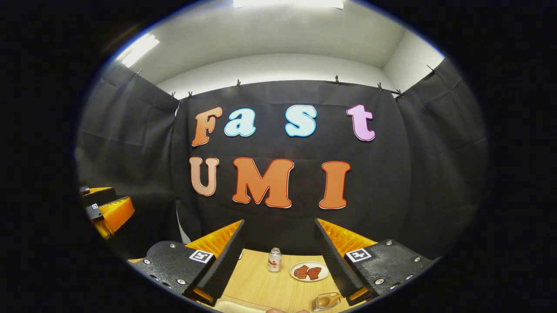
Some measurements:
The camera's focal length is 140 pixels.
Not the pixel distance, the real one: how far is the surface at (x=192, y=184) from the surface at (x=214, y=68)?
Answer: 141.9 centimeters
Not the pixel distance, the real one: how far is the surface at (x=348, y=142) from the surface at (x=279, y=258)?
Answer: 77.0 centimeters
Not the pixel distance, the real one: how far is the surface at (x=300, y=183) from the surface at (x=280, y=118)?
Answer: 45.1 centimeters
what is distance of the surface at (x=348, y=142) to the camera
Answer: 73.8 centimeters
